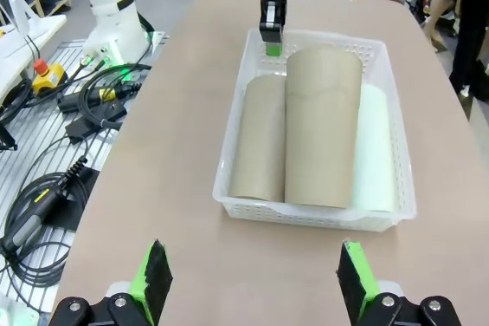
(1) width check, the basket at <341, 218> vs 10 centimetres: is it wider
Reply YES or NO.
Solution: YES
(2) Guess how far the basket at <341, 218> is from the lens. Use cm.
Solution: 30.3 centimetres
